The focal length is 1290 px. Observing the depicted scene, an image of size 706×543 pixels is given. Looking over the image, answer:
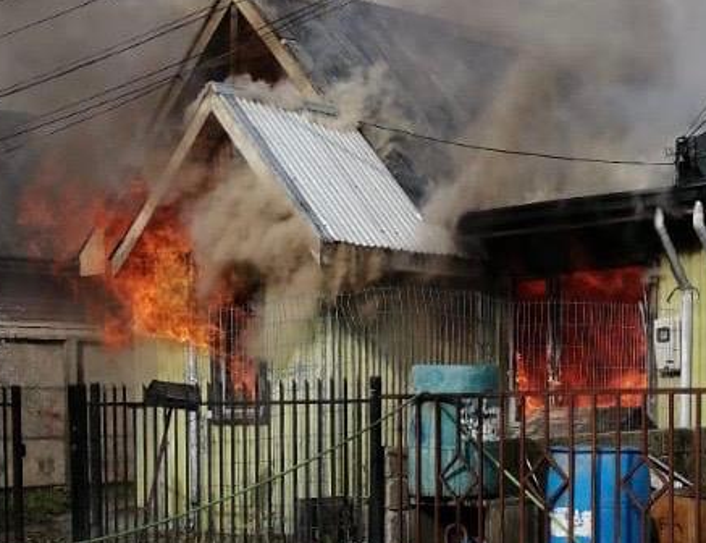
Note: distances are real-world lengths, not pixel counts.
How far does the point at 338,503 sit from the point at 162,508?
3.35 meters

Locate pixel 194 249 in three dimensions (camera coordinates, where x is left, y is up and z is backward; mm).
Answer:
(1513, 209, -12324)

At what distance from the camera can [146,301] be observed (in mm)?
12882

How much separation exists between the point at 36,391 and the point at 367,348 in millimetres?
8143

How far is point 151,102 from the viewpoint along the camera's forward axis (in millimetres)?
14732

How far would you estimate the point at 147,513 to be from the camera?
382 inches

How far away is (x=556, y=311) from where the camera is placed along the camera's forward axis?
11.6 metres

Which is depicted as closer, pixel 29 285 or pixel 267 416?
pixel 267 416

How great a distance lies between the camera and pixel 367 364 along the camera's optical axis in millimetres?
11080

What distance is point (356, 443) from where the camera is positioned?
8.88 m

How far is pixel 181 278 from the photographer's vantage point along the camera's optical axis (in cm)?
1273

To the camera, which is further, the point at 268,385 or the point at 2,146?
the point at 2,146

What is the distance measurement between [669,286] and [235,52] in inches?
228

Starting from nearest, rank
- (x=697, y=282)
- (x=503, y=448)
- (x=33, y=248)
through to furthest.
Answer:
1. (x=503, y=448)
2. (x=697, y=282)
3. (x=33, y=248)

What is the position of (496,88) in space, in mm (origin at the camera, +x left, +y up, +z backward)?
(-1650, 2105, -14834)

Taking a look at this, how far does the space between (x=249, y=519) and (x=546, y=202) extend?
11.5 feet

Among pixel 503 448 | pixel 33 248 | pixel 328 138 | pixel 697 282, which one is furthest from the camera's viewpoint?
pixel 33 248

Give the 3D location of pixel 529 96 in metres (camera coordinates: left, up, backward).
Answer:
(-1.93, 1.92, -14.14)

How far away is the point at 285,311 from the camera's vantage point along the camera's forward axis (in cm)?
1160

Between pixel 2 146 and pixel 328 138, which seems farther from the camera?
pixel 2 146

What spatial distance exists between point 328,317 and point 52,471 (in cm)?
779

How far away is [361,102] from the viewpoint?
13157 millimetres

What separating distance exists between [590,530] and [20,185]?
14.6 m
